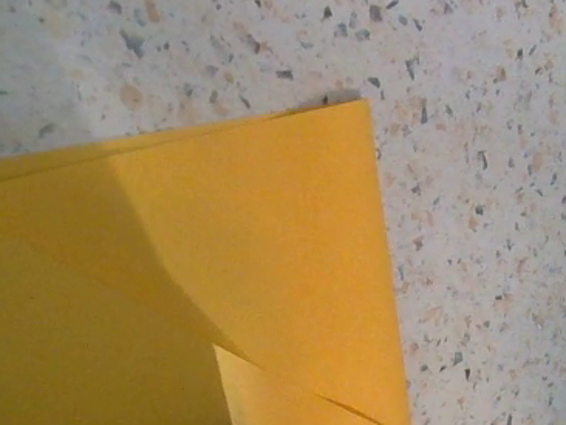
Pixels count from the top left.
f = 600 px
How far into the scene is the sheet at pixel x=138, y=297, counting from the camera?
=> 80 mm
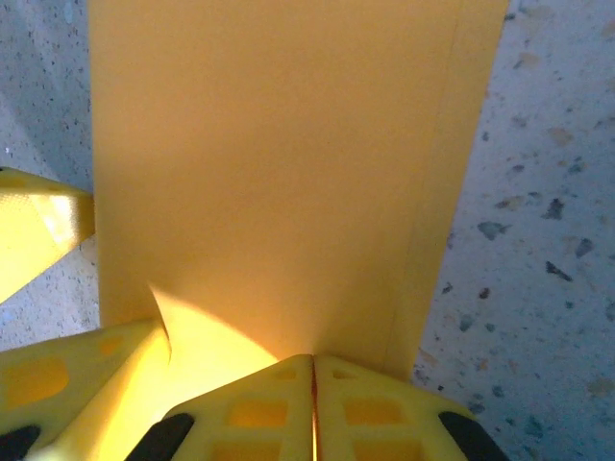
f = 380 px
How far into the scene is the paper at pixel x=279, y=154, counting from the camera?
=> 85 mm
